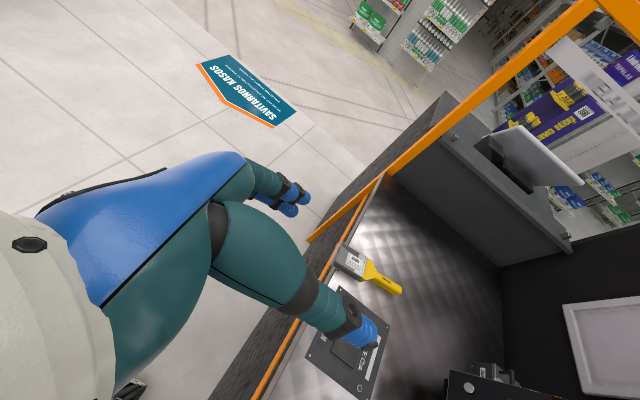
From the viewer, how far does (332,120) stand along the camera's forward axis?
2632 mm

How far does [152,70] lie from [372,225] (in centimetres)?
212.1

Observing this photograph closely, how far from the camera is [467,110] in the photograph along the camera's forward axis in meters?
0.774

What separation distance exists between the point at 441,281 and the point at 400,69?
4461 mm

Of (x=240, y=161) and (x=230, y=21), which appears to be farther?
(x=230, y=21)

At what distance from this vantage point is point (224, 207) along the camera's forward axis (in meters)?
0.087

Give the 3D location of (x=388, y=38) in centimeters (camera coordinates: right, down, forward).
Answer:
(118.9, -280.4, 409.7)

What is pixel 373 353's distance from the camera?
24.57 inches

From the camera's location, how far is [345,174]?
2.292 metres

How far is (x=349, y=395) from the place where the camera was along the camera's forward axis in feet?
1.811

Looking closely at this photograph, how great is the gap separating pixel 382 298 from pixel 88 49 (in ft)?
8.209

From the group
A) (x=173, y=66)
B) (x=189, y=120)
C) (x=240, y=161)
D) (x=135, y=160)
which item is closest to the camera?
(x=240, y=161)

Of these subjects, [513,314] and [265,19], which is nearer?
[513,314]

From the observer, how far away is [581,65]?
0.611 meters

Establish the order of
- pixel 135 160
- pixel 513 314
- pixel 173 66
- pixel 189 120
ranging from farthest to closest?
pixel 173 66 > pixel 189 120 > pixel 135 160 > pixel 513 314

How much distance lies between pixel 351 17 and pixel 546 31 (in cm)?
413.3

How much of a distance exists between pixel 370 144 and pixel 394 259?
2.128m

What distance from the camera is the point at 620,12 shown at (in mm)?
527

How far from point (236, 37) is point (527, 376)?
131.74 inches

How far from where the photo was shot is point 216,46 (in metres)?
2.345

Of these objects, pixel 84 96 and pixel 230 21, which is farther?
pixel 230 21

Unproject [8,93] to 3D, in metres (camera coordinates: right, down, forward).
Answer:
(-1.757, -0.601, 1.331)

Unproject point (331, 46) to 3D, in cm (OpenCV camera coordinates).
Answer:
(17.3, -230.9, 354.9)
